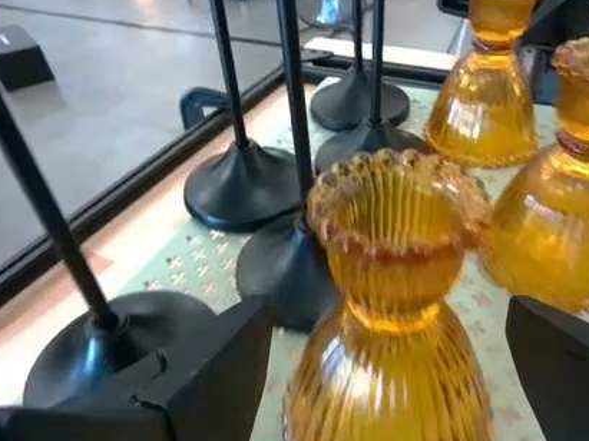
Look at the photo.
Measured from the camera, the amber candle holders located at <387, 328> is 103 millimeters away.
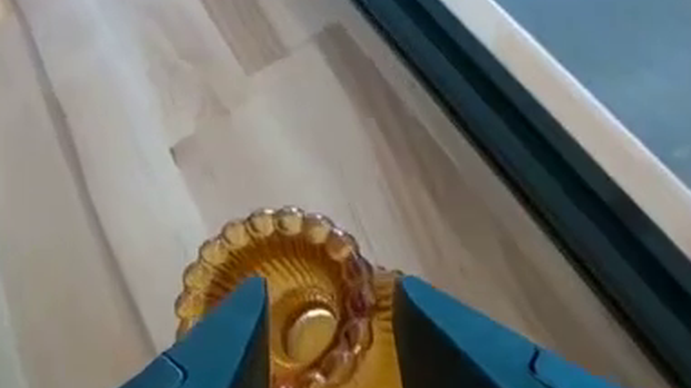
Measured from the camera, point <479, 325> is 86 millimeters away.
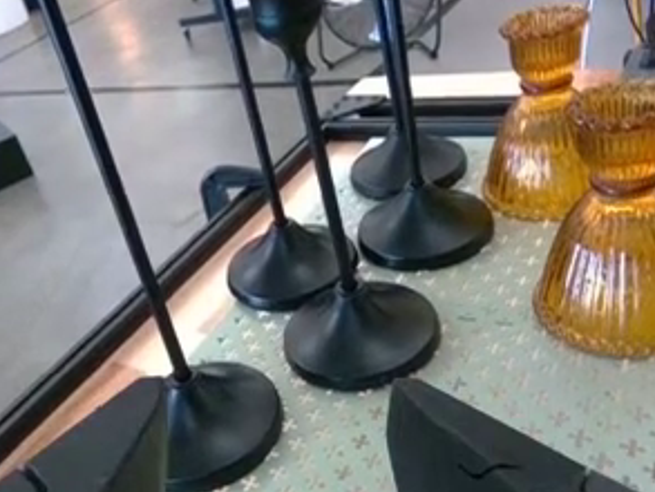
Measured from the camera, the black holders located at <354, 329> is 309 millimeters away.
